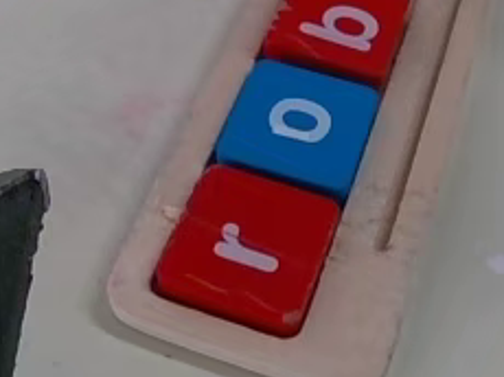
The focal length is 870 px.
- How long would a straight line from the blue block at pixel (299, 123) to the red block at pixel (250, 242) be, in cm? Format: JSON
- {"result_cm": 3}
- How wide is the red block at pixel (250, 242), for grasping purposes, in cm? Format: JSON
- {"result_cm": 3}
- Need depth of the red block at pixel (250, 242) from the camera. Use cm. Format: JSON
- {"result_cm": 18}
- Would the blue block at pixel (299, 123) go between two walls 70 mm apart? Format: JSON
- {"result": true}
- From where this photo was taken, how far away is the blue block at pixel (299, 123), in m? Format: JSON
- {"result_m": 0.20}
